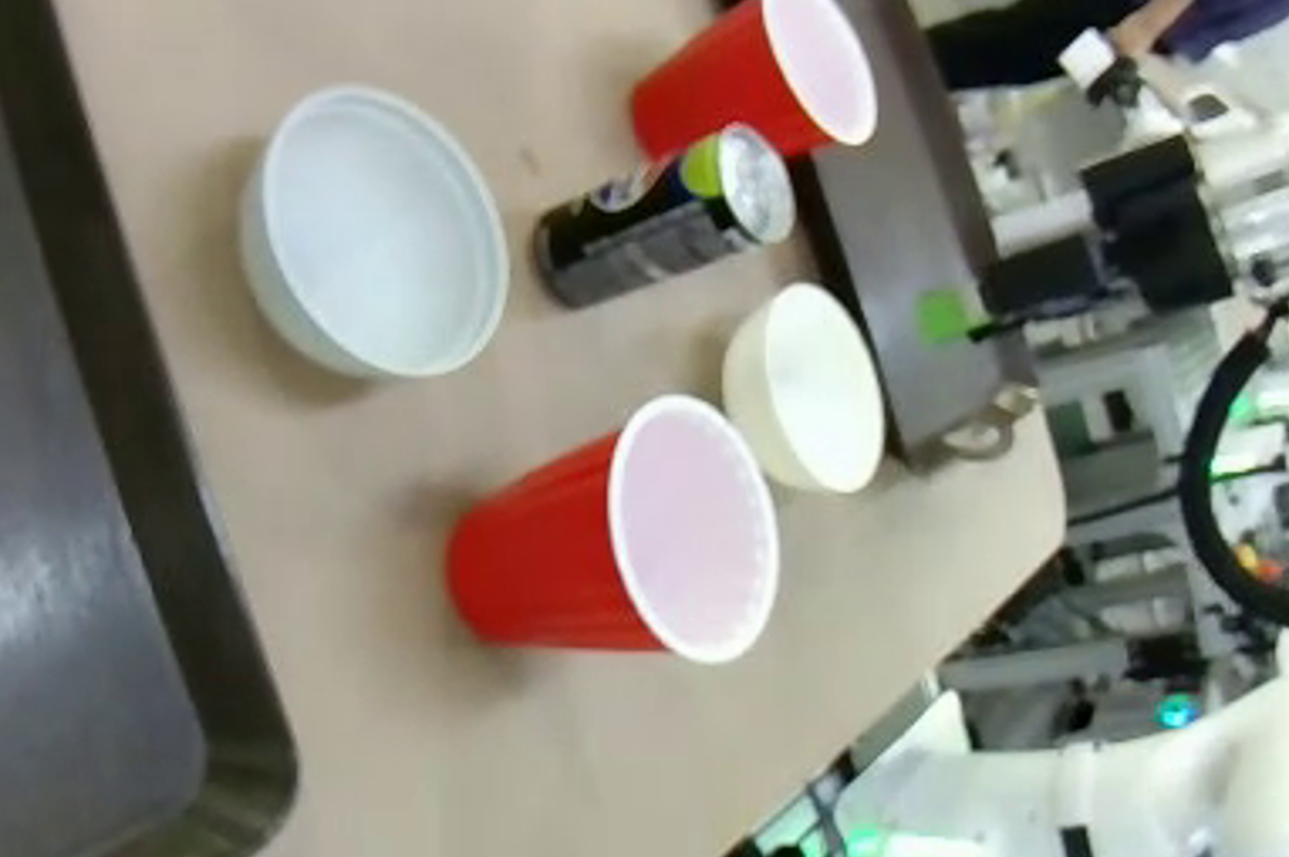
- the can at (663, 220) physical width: 5 centimeters
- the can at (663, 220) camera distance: 50 centimeters
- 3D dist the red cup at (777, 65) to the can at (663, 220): 13 centimeters
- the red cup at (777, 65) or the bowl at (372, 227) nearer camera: the bowl
